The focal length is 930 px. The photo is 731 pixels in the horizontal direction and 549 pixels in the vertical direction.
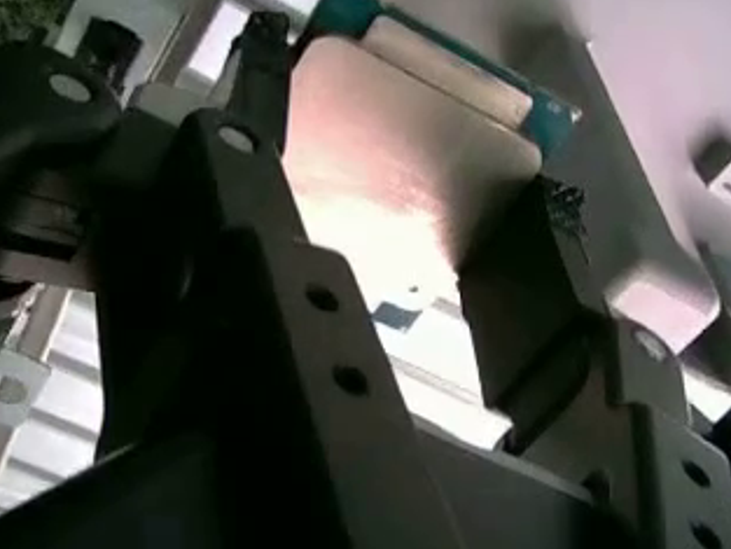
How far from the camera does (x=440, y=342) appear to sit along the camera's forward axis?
0.42m

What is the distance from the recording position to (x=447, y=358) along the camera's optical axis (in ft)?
1.40

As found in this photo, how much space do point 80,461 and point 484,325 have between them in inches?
14.51

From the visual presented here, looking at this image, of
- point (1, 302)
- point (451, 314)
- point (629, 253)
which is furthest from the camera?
point (451, 314)

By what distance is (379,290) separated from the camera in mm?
160

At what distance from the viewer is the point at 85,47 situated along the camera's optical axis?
0.15 meters

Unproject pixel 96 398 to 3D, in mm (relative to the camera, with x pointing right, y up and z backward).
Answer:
(-128, -59, -441)

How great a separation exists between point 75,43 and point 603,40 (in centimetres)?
22.2

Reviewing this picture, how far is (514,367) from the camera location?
135mm

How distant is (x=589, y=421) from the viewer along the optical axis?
11.0cm

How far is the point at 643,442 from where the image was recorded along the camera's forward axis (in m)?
0.10

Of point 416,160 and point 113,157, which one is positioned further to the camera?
point 416,160

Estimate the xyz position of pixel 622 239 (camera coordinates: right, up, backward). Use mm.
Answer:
(60, 8, -220)

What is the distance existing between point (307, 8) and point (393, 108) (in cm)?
19.7

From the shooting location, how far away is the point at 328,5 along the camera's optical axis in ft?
0.43

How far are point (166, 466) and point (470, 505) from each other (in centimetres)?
2.7

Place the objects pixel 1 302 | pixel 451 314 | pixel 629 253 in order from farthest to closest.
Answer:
pixel 451 314 → pixel 629 253 → pixel 1 302

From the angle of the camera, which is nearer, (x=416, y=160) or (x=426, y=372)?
(x=416, y=160)

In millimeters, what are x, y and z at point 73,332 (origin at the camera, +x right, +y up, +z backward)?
(-132, -26, -417)

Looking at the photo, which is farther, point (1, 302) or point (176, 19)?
point (176, 19)

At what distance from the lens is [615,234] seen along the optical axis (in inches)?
8.81

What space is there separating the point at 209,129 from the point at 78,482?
0.05 metres

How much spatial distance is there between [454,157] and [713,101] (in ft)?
0.75
